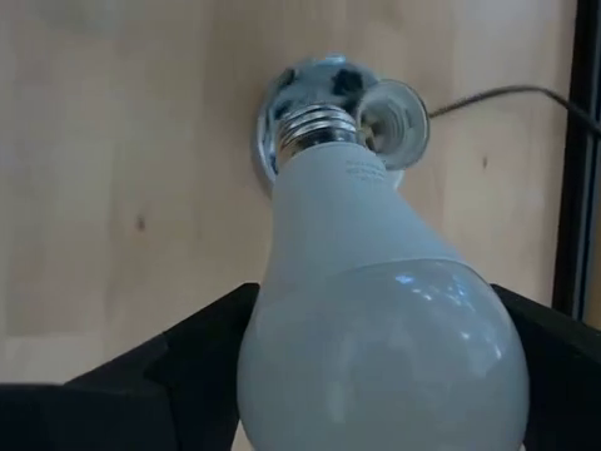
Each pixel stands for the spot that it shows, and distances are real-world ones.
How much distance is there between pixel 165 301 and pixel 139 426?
7.19 inches

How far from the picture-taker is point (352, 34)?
25.5 cm

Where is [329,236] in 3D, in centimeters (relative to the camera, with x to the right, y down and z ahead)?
(0.6, 0.2, 8.2)

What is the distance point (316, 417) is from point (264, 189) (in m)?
0.184

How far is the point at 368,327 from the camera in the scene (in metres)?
0.067

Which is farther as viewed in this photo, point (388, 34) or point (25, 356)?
point (388, 34)

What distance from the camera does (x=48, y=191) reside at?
0.681ft

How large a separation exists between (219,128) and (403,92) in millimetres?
104

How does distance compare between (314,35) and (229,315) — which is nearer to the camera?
(229,315)

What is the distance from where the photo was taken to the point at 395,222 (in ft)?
0.277

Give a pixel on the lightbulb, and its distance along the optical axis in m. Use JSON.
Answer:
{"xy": [382, 301], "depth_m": 0.068}

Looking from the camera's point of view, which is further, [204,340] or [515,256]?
[515,256]

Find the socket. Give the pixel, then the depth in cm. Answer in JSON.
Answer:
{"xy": [388, 119], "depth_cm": 18.9}

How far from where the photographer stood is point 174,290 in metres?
0.230

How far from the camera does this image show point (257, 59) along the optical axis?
236 millimetres

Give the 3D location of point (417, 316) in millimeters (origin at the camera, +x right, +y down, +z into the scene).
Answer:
(20, 15, 67)

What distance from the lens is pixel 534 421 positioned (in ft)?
0.253

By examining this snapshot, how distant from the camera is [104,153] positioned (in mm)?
214
